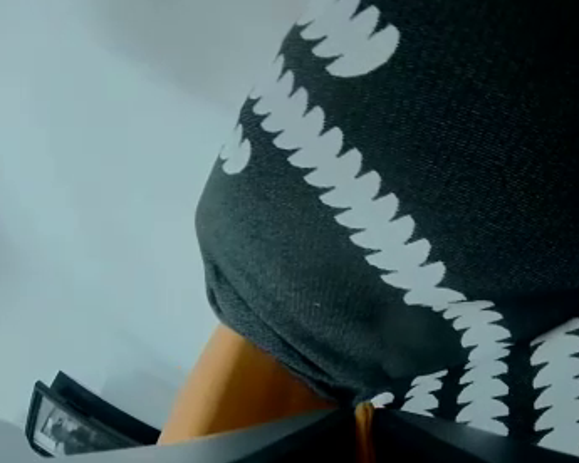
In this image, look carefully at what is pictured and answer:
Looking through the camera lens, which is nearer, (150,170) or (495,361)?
(495,361)

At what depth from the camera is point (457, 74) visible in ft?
0.34

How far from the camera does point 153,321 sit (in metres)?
0.88

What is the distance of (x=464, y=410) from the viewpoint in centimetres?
13.8

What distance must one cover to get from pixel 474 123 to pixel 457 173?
2.9 cm

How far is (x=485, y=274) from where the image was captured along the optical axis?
12.5cm

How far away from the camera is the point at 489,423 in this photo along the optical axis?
11.2 centimetres

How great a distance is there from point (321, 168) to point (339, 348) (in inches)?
7.45

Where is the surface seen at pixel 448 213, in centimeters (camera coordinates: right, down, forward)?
(9.2, -1.4, 13.1)

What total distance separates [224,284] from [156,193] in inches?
7.94

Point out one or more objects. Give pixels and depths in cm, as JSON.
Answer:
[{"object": "black patterned throw", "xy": [504, 143], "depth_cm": 10.1}, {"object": "cushion", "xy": [244, 379], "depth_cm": 25.9}]

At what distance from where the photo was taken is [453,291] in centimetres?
14.0

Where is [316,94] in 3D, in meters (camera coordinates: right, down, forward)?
(0.013, -0.089, 0.162)

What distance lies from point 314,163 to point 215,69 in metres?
0.17

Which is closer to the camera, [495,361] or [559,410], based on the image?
[559,410]

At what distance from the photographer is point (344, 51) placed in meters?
0.14

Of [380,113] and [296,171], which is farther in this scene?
[296,171]

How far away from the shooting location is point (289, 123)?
182mm
